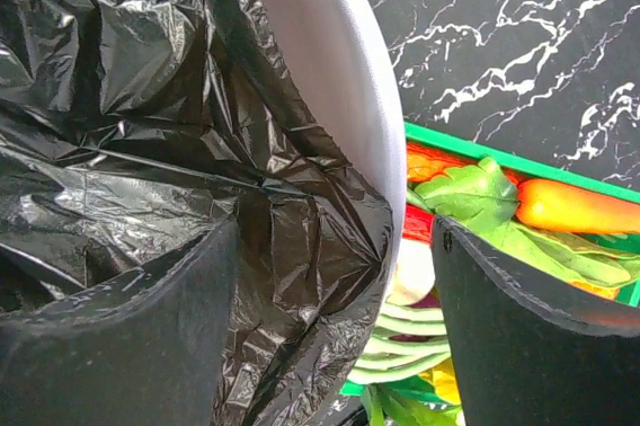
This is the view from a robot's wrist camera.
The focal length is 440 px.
(1) Would tapping the carrot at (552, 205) from the left move it closer to the middle of the image?
Solution: No.
(2) Is the claim 'the carrot is not on the right side of the photo' correct?
Solution: No.
